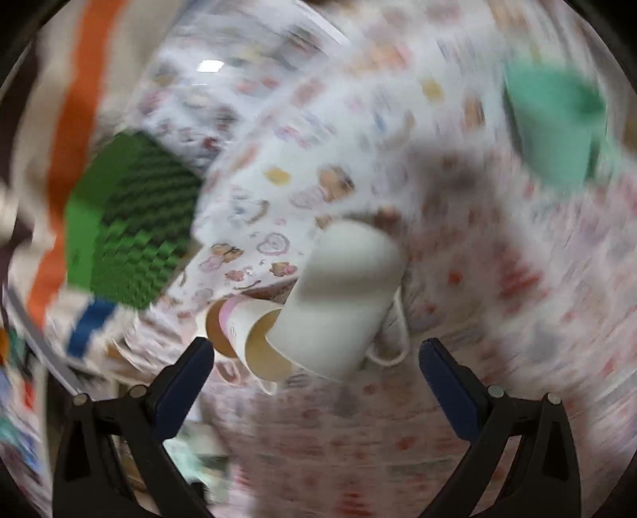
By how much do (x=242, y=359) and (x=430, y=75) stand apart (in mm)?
276

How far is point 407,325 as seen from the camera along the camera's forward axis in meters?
0.193

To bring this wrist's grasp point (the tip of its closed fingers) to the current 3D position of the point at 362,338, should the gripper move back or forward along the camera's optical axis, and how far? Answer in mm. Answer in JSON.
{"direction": "forward", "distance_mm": 43}

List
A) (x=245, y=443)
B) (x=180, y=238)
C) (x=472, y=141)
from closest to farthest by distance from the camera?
(x=472, y=141) < (x=180, y=238) < (x=245, y=443)

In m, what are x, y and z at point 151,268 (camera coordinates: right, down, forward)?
(-0.169, 0.000, 0.210)

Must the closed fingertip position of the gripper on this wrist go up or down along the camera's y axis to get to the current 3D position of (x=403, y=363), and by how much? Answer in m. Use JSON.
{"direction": "down", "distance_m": 0.041}

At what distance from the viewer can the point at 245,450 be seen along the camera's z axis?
0.818ft

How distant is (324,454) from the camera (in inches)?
7.29

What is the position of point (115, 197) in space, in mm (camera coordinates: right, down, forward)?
(-178, -63, 154)

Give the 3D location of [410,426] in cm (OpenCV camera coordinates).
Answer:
(7.3, 12.3, 15.3)

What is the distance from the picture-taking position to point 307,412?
8.62 inches

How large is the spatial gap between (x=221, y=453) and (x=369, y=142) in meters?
0.402

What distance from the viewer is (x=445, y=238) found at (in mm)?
197

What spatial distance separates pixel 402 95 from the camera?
12.6cm

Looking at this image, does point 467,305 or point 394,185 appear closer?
point 467,305

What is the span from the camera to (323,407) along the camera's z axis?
0.211m

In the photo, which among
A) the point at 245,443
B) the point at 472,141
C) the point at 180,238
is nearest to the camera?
the point at 472,141

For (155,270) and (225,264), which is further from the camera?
(225,264)

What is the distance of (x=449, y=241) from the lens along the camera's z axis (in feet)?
0.633

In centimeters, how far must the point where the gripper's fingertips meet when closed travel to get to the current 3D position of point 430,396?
10.8

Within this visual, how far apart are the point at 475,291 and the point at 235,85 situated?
29.2 cm

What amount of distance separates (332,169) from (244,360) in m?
0.179

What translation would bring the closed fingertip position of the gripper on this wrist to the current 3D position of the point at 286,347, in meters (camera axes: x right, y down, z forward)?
(-0.022, 0.018, 0.033)

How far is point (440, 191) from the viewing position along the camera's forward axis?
0.210m

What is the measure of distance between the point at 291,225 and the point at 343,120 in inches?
4.40

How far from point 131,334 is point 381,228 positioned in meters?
0.526

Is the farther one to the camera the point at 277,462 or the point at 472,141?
the point at 277,462
